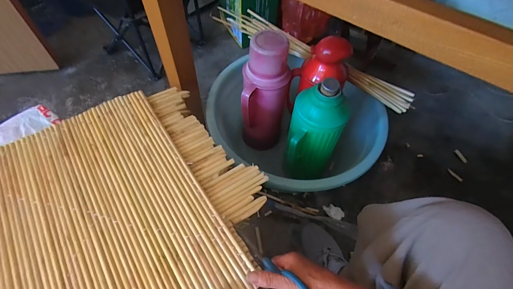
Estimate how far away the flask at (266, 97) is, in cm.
72.1
